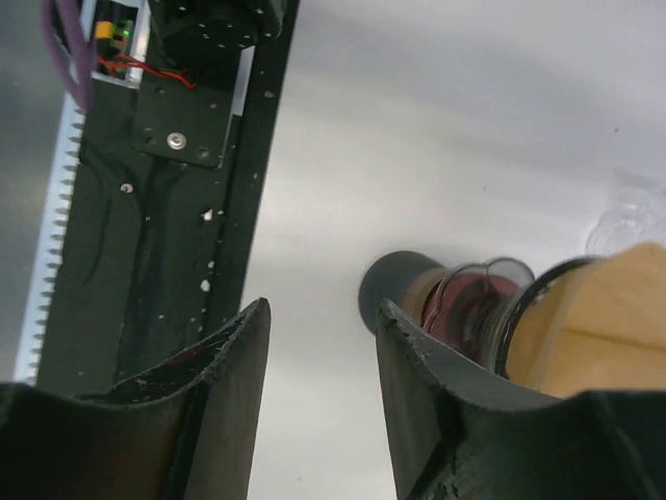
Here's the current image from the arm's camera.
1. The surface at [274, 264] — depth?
360mm
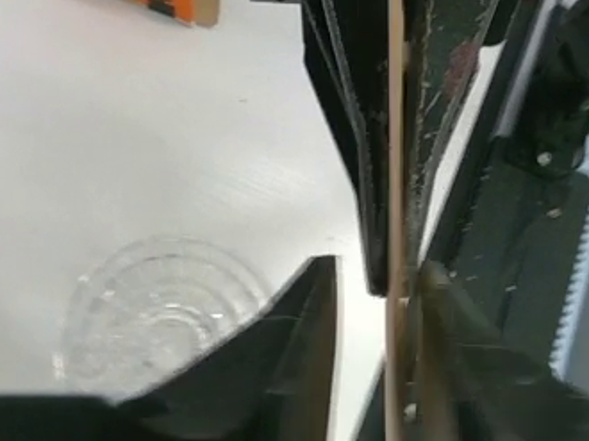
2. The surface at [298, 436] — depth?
101mm
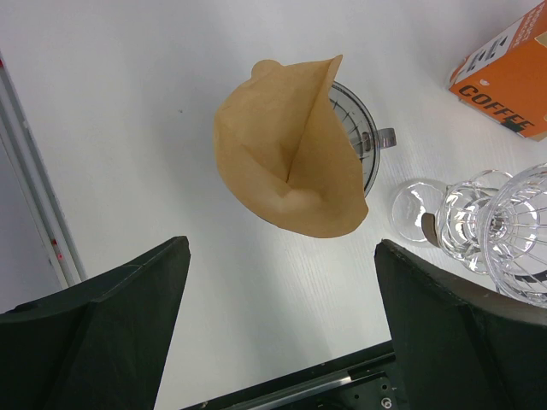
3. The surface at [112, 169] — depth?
430mm
